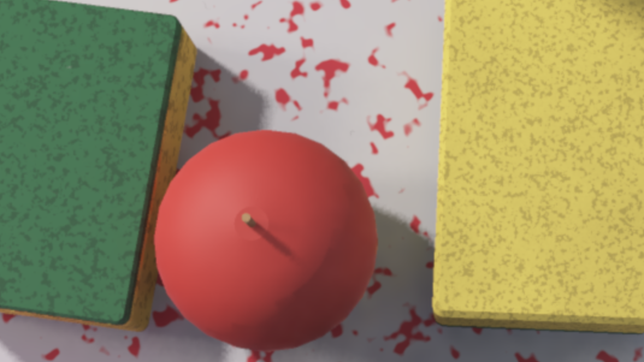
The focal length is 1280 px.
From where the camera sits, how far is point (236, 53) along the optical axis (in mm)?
457

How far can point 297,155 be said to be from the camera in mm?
389

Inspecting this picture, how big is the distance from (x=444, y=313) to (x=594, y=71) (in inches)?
3.58

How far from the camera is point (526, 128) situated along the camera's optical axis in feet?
1.32

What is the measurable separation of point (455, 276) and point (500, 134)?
4.8cm

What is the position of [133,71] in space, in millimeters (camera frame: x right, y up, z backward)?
(-62, 36, -425)

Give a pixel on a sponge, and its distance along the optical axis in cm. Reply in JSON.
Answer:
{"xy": [61, 161], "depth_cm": 42.1}

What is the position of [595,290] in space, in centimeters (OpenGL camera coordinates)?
(8.4, -3.4, -39.0)

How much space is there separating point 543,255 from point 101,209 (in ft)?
0.47

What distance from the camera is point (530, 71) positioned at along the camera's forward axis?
40.6cm

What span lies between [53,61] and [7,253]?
6.5 centimetres

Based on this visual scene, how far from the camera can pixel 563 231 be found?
0.40m

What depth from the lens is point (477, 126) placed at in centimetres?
40.4

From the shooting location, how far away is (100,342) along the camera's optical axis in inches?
17.36

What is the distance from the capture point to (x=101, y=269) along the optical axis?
0.41 meters
